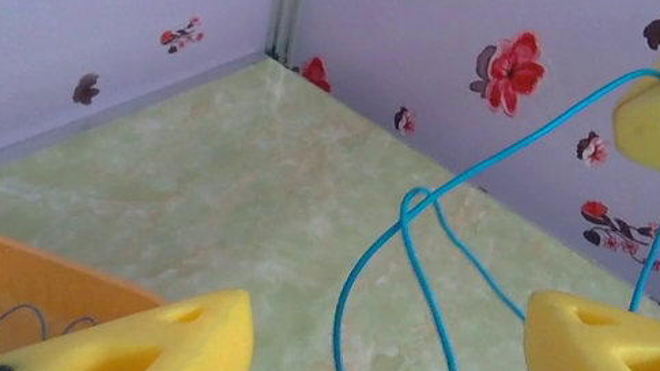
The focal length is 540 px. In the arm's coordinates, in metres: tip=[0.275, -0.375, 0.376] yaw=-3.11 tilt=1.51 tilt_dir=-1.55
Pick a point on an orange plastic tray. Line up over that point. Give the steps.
Orange plastic tray: pixel (3, 279)
Going straight down, the gripper lands: below the picture
Error right in the picture ≈ -0.233 m
Error up in the picture ≈ 0.209 m
Picture right, in the arm's axes = (cos(yaw), sin(yaw)) = (cos(-3.11), sin(-3.11)) = (-1.000, -0.032)
Picture up, in the arm's axes = (-sin(yaw), cos(yaw)) = (0.032, -1.000)
Move = error right × picture right + error up × picture up = -0.233 × (-1.000, -0.032) + 0.209 × (0.032, -1.000) = (0.240, -0.202) m
New position = tip + move = (0.275, -0.375) + (0.240, -0.202) = (0.515, -0.577) m
Length of the move = √(0.240² + (-0.202)²) = 0.314 m
Lined up already (within 0.02 m)? 0.314 ≥ 0.02, so no
